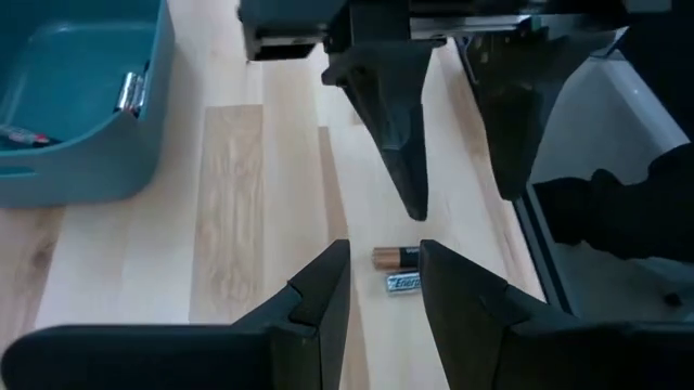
Of the left or right border of the picture, which does the teal bin at <88, 48> sit away from?
right

If the robot grabbed at the view's centre and missed the teal bin at <88, 48>, which way should the next attempt move, left or right?
left

